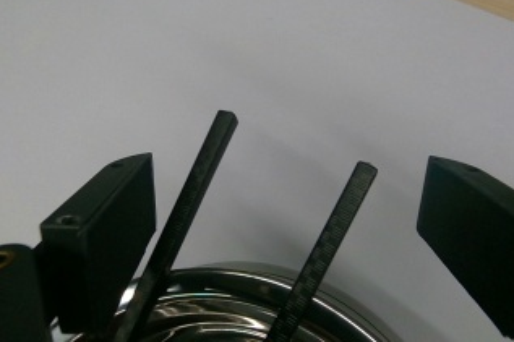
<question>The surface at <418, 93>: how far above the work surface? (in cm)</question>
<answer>0.0 centimeters.</answer>
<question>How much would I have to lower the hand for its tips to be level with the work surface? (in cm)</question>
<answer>5.0 centimeters.</answer>
